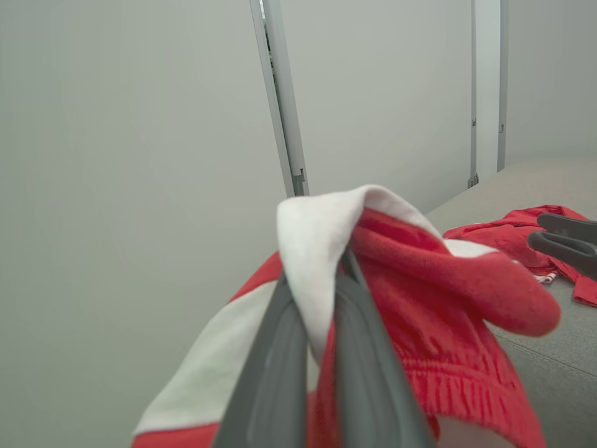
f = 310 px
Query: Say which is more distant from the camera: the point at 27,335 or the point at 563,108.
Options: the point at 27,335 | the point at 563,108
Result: the point at 563,108
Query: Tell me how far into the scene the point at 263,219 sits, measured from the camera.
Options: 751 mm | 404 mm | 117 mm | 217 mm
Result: 751 mm
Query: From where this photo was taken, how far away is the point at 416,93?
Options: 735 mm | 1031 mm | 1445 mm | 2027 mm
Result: 1031 mm
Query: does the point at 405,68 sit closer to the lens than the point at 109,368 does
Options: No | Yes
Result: No
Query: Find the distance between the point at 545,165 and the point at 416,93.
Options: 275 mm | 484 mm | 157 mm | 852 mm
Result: 484 mm
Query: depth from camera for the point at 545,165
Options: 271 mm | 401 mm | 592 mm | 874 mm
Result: 874 mm
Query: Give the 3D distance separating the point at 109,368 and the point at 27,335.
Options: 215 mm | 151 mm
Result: 151 mm
